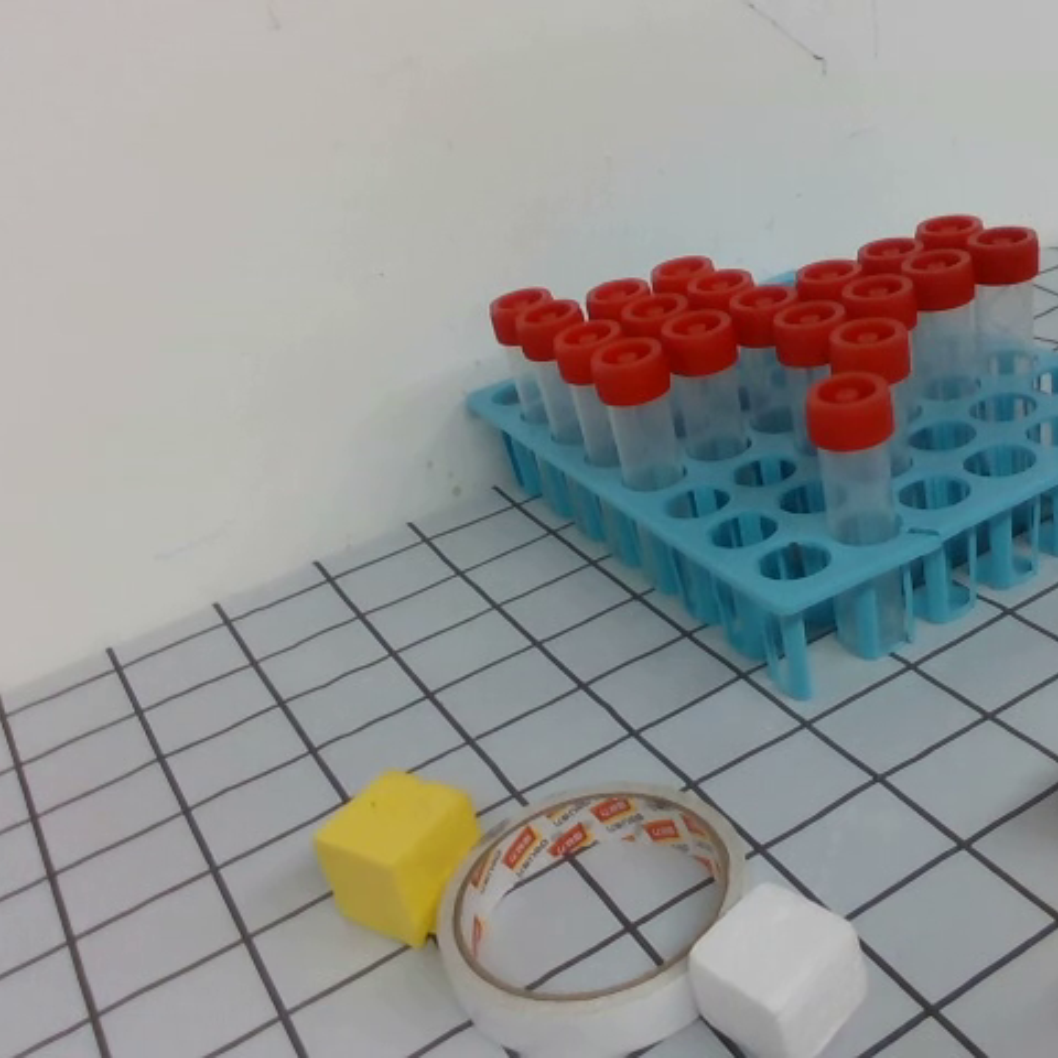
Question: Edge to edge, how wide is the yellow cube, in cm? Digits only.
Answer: 4.0

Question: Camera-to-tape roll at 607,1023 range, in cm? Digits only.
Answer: 35.7

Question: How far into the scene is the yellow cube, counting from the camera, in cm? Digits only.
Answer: 39.7

